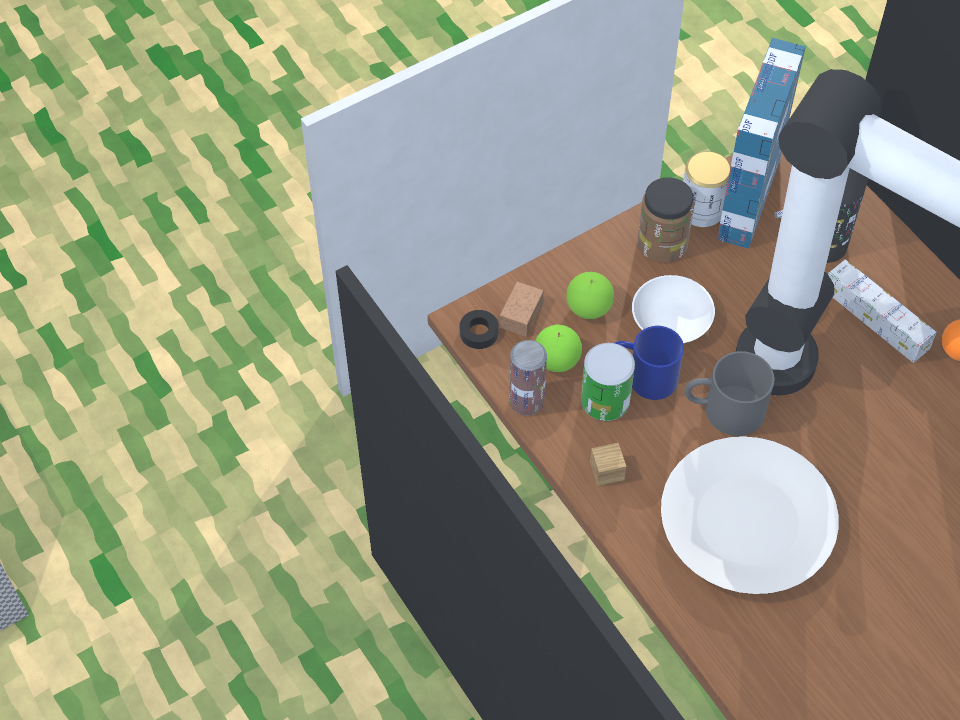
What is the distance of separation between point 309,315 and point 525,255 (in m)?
0.48

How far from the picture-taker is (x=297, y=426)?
11.029 ft

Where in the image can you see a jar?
[665,220]

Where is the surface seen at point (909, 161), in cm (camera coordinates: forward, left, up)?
(209.7, -53.5, 24.7)

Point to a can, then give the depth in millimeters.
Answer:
(607, 381), 2449 millimeters

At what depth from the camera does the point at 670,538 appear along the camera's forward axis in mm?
2405

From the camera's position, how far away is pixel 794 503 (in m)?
2.46

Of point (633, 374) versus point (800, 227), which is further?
point (633, 374)

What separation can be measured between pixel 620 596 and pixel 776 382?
76.7 cm

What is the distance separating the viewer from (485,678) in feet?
9.33

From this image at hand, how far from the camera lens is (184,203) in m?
3.67

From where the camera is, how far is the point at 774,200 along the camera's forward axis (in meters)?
2.77

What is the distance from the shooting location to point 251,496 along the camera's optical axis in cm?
327.6

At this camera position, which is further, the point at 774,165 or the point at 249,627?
the point at 249,627

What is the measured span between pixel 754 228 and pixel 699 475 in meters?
0.46

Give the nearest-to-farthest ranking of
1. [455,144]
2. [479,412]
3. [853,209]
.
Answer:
1. [853,209]
2. [455,144]
3. [479,412]

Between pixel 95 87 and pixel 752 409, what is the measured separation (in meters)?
2.01

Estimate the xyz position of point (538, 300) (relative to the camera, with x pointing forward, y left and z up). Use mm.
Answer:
(2618, -91, 92)

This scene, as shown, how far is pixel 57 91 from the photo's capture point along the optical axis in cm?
384.6
